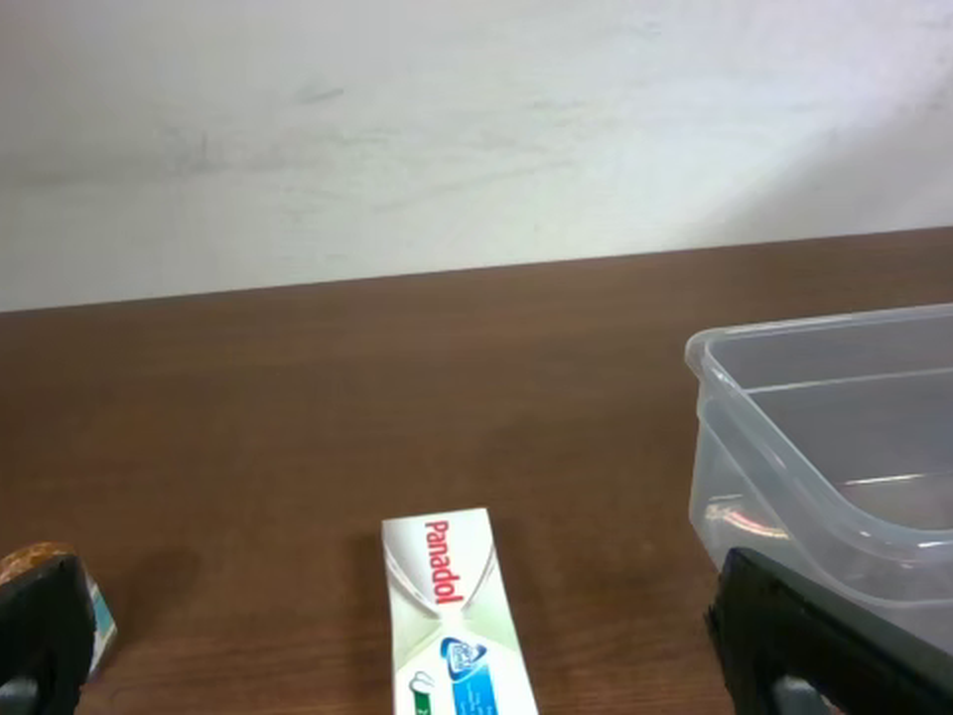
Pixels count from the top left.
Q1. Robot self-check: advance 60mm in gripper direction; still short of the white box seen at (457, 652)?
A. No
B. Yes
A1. B.

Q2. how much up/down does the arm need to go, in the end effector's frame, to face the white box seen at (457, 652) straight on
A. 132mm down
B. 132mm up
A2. A.

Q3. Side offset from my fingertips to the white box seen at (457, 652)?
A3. 19mm right

